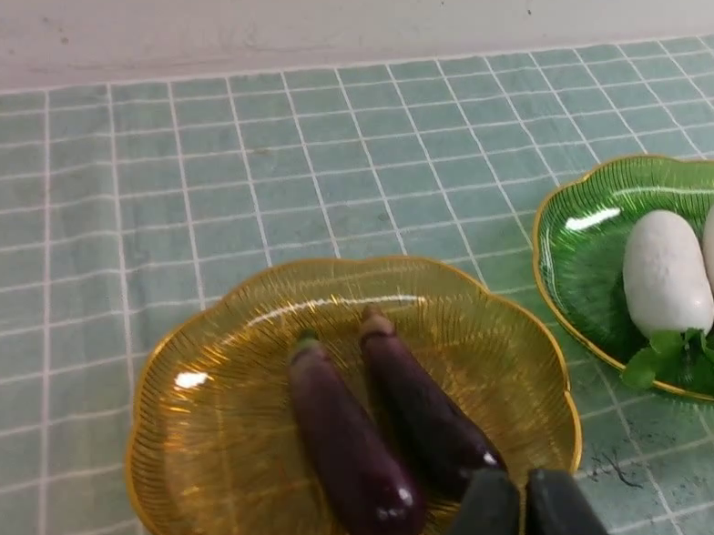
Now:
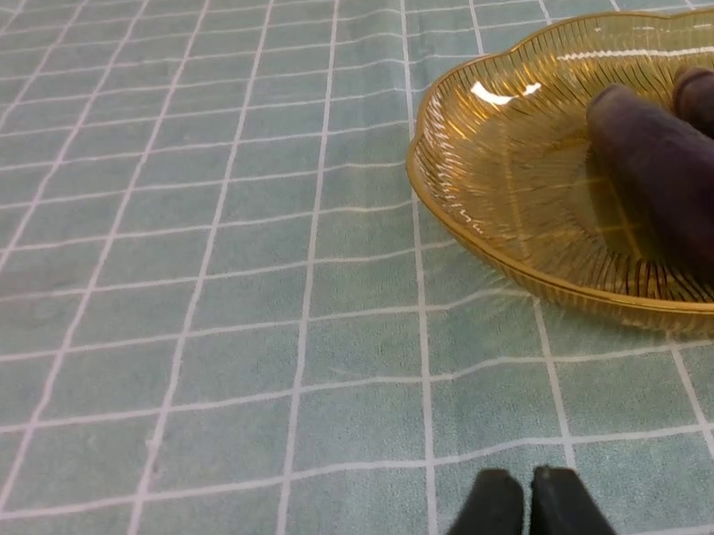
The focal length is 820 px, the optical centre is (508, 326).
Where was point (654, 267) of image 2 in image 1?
[335, 525]
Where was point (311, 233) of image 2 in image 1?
[39, 507]
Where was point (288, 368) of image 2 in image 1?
out of view
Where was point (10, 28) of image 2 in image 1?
out of view
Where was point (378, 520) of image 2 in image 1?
out of view
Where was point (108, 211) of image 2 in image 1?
out of view
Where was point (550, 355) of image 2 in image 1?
out of view
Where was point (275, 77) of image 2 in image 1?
out of view
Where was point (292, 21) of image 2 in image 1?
[1, 208]
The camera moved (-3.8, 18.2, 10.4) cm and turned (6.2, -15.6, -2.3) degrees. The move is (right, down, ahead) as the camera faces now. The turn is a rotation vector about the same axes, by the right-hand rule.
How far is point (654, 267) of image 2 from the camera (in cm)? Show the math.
Same point in image 1: (335, 525)
Lens distortion: small
Without the rotation = (335, 525) rotated by (-6.2, 15.6, 2.3) degrees = (549, 614)
Disparity in y = 614 − 267 = 347 px
Pixels from centre = 614 − 326 = 288 px
Depth = (focal length × move down − pixels from centre × move ahead) ÷ disparity = (820 × 18.2 − 288 × 10.4) ÷ 347 = (14924 − 2995.2) ÷ 347 = 11928.8 ÷ 347 = 34.4 cm
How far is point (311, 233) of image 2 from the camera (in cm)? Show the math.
Same point in image 1: (39, 507)
Lens distortion: small
Without the rotation = (39, 507) rotated by (-6.2, 15.6, 2.3) degrees = (285, 565)
Disparity in y = 565 − 233 = 332 px
Pixels from centre = 565 − 326 = 239 px
Depth = (focal length × move down − pixels from centre × move ahead) ÷ disparity = (820 × 18.2 − 239 × 10.4) ÷ 332 = (14924 − 2485.6) ÷ 332 = 12438.4 ÷ 332 = 37.5 cm
